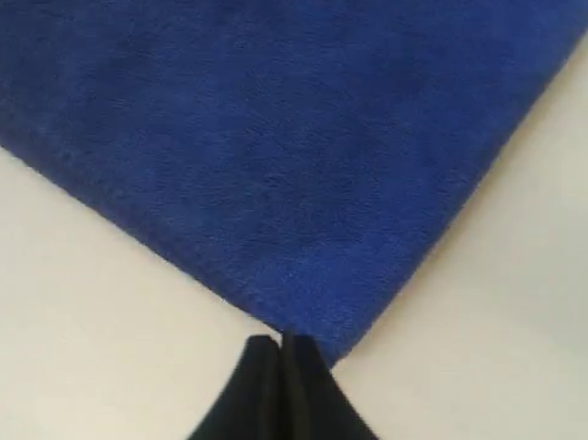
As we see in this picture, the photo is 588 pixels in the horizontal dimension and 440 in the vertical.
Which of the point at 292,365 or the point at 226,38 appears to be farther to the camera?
the point at 226,38

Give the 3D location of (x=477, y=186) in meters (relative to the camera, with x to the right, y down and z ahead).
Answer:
(0.067, -0.012, 0.223)

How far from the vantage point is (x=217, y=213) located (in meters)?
0.213

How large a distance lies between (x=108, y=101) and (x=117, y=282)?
6.5cm

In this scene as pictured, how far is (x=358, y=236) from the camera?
0.216 meters

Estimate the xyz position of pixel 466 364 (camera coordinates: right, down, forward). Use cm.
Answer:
(6.3, 5.2, 22.4)

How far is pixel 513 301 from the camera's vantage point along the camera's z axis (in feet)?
0.739

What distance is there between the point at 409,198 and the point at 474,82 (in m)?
0.048

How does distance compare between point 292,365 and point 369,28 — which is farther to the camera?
point 369,28

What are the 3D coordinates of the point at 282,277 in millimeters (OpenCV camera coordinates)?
(-4, 20, 214)

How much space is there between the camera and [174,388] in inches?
8.65

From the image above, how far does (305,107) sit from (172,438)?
0.129m

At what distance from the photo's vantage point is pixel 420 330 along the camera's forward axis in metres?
0.223

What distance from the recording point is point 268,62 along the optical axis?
21.6 cm

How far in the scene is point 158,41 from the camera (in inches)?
8.41

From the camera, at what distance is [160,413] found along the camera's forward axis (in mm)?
219

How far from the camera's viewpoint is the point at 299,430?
0.270 ft

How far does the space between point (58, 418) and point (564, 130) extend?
0.696 feet

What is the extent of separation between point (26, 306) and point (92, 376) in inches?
1.39

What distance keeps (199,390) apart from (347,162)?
9.8cm
